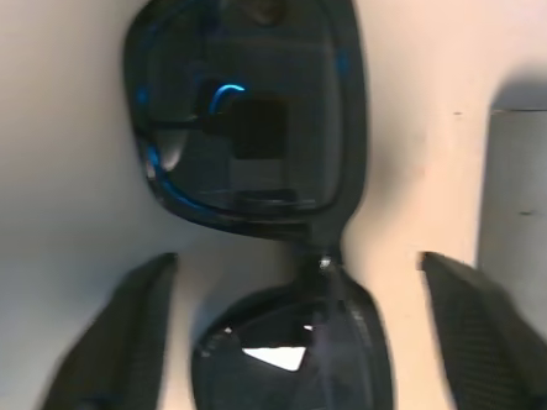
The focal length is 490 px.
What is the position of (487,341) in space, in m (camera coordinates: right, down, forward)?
(0.043, 0.027, 0.096)

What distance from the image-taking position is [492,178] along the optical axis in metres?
0.163

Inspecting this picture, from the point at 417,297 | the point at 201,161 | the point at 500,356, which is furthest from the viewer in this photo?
the point at 417,297

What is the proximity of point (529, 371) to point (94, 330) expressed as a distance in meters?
0.077

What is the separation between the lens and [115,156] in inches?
4.33

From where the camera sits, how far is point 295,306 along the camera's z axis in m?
0.126

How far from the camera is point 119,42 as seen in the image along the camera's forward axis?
108mm

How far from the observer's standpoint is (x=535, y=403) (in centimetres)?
8.0

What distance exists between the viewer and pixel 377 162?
142mm

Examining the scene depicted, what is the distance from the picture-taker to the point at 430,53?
0.146m

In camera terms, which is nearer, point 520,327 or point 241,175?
point 520,327

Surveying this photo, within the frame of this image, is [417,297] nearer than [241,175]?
No

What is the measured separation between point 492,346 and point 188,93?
0.274 feet

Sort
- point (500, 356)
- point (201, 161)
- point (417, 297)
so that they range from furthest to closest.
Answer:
point (417, 297)
point (201, 161)
point (500, 356)

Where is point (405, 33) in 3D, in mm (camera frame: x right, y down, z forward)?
(37, -48, 141)

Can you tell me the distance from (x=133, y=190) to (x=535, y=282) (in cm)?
13.3

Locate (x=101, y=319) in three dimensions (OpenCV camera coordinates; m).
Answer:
(-0.032, 0.021, 0.088)

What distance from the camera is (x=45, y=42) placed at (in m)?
0.101

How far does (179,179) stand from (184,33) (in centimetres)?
3.3

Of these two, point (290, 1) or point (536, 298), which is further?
point (536, 298)

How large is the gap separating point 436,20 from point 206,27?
0.072 metres

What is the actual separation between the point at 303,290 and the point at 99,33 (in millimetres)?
77

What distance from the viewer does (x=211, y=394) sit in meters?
0.126
